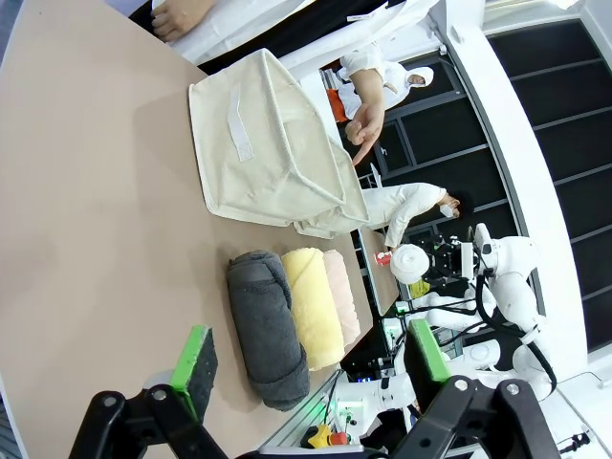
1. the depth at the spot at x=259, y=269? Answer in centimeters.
Somewhere near 42.5 cm.
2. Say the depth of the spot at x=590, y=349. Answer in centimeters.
Its depth is about 321.9 cm.
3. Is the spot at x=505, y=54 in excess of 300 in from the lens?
No
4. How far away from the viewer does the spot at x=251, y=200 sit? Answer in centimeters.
Approximately 46.8 cm.
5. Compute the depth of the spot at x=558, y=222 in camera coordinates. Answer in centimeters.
It's 342.7 cm away.
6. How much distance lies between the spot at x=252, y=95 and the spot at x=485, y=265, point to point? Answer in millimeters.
It comes to 629 mm.
